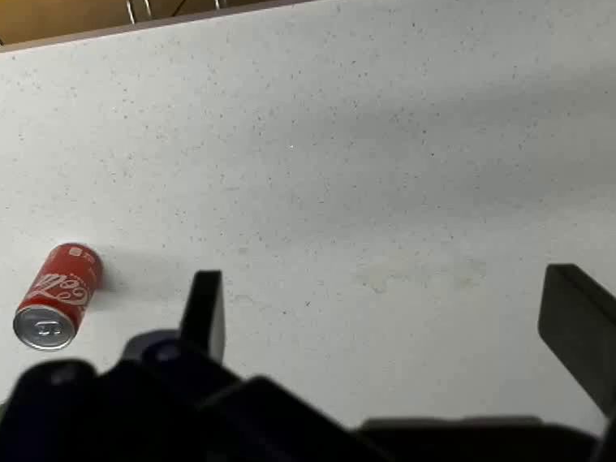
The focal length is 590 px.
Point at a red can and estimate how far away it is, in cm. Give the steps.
Position in the image: (50, 312)
Opposite edges: (33, 347), (84, 245)
Size in the image = √((84 − 33)² + (347 − 245)²) = 114 px
Physical size ≈ 11.0 cm
Depth = focal length × physical size ÷ size in the image = 590 × 11.0 ÷ 114 = 56.9 cm
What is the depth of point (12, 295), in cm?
64.2
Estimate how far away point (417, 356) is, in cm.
68.4
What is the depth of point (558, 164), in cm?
56.1
